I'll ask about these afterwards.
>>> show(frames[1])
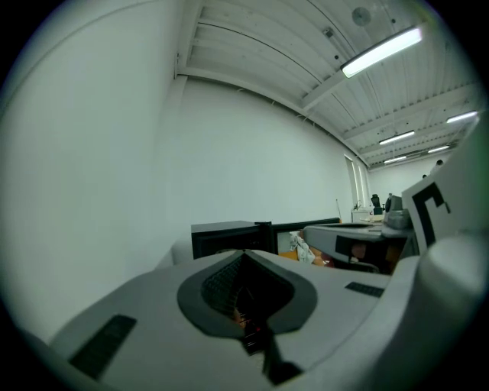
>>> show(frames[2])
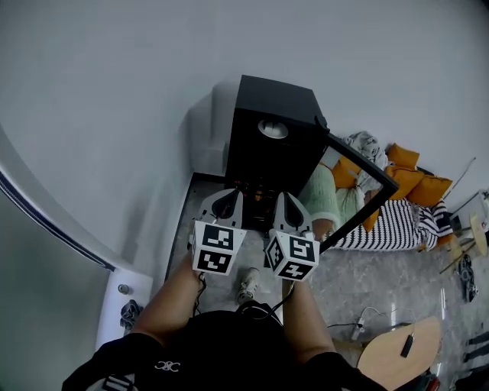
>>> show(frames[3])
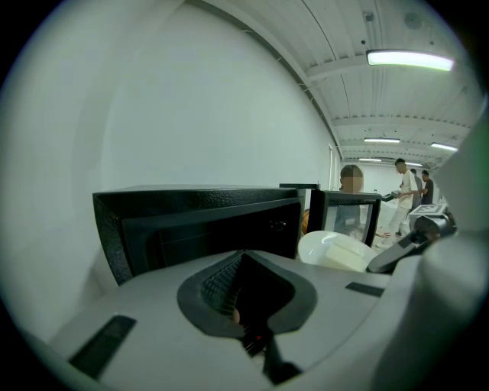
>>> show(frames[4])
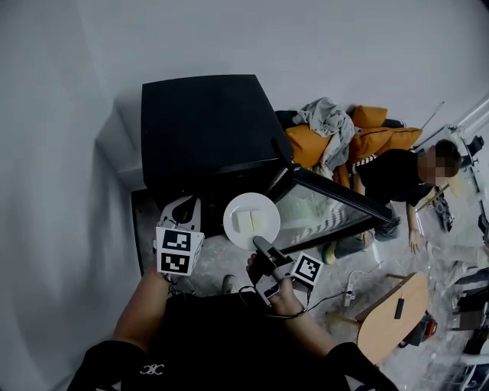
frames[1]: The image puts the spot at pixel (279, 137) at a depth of 141 cm.
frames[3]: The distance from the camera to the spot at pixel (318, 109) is 183 cm.
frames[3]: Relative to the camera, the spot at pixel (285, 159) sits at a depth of 111 cm.
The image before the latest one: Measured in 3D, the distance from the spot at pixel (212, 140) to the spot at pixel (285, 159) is 78 cm.
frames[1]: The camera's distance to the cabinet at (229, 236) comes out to 54 cm.
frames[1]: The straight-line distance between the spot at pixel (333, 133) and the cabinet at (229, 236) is 302 cm.
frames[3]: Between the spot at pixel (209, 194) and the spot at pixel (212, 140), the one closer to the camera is the spot at pixel (209, 194).
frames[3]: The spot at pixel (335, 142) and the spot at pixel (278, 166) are 347 cm apart.
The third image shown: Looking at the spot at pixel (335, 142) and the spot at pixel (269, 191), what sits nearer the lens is the spot at pixel (269, 191).
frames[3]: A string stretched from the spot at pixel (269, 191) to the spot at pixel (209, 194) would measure 9 cm.
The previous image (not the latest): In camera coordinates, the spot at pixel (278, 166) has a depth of 104 cm.
